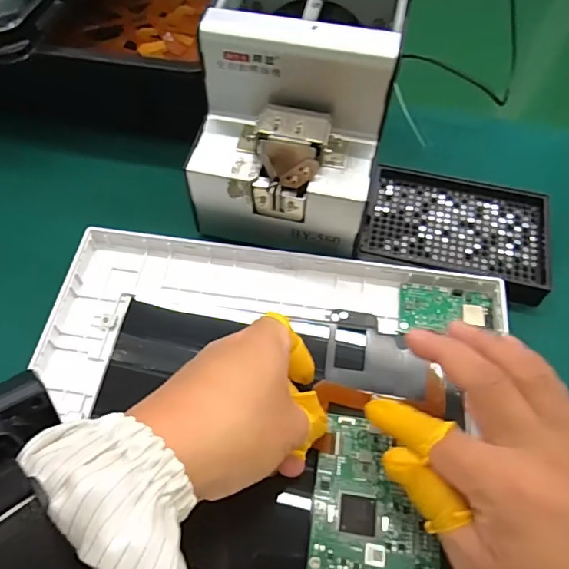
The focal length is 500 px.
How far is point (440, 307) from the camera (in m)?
0.349
